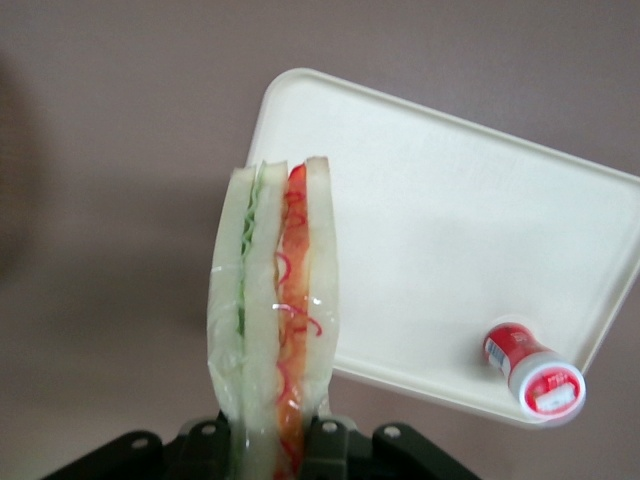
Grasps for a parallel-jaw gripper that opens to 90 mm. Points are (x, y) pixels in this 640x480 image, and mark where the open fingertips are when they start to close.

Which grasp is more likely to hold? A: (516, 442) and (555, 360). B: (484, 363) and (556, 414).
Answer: B

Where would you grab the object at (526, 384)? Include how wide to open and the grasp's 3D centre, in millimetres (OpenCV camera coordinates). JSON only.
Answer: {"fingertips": [[501, 400], [569, 347]], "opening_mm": 77, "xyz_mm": [191, 116, 346]}

